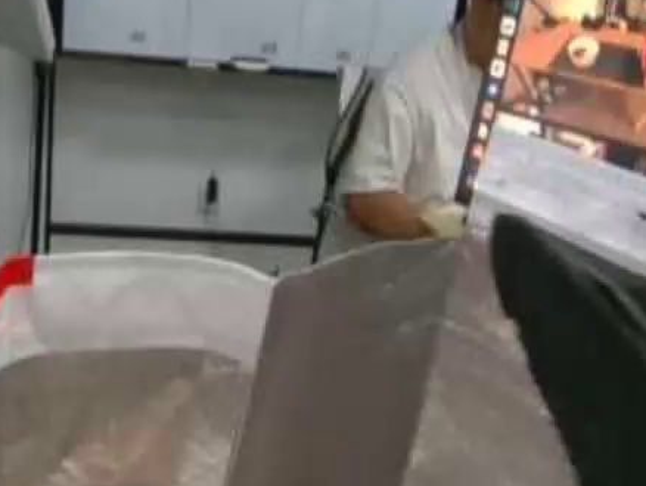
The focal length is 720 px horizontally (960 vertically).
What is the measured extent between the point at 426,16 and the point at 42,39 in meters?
1.944

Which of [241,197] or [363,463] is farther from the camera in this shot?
[241,197]

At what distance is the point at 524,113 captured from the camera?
4.177ft

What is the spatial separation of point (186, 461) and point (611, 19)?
109.8 cm

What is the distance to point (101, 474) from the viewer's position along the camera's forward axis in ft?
0.962

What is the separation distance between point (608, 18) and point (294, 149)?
2076mm

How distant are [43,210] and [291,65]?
113.7 cm

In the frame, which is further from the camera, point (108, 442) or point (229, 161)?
point (229, 161)

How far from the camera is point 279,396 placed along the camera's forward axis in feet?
1.004

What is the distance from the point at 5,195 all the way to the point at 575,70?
2.340 m

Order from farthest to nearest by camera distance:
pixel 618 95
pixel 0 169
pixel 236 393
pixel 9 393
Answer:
pixel 0 169 > pixel 618 95 > pixel 236 393 > pixel 9 393

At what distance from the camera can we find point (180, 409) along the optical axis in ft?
0.998

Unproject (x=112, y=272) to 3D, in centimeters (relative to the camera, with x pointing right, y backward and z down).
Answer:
(-8.1, -27.1, 0.8)

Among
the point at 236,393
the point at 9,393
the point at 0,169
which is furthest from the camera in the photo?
the point at 0,169

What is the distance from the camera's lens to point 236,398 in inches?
12.31

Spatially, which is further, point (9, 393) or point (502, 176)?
point (502, 176)

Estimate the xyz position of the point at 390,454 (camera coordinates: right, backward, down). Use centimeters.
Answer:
(2.9, -33.9, 7.2)

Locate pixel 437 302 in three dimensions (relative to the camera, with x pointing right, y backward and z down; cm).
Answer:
(4.8, -32.8, 1.9)

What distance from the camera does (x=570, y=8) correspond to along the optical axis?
1.254 m

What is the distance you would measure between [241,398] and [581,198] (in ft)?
0.488

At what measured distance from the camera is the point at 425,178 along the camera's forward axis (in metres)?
1.969

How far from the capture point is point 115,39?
2.593m

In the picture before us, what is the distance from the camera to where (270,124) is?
124.03 inches
